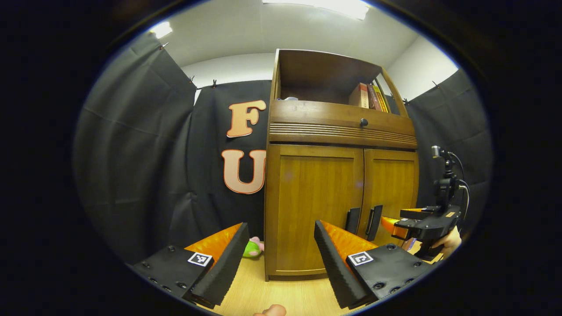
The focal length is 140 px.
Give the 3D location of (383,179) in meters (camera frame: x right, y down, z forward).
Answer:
(0.337, 0.074, 0.365)

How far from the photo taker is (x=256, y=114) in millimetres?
985

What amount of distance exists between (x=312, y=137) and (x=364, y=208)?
0.297m

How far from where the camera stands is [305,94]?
0.859m

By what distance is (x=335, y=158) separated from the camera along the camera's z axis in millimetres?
376

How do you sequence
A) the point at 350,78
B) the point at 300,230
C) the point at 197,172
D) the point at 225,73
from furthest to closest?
the point at 225,73 > the point at 197,172 > the point at 350,78 > the point at 300,230

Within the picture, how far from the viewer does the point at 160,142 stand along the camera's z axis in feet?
1.933

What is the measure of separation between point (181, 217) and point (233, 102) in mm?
1046

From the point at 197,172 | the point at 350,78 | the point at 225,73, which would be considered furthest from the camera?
the point at 225,73

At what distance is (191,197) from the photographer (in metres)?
0.768

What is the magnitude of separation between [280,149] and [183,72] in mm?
1175

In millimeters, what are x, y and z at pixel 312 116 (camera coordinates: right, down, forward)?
(97, -146, 395)

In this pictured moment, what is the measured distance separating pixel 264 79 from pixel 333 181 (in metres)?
1.260

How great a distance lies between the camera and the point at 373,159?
372 mm

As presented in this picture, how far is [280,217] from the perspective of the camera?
1.164 feet

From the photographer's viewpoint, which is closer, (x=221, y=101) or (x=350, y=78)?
(x=350, y=78)

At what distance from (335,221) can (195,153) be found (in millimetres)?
946

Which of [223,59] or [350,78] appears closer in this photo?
[350,78]

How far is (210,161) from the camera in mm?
952

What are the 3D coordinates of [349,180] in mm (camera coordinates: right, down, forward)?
(200, 67, 370)

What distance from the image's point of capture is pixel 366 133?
37.8cm

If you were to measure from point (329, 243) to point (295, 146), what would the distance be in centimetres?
30.9
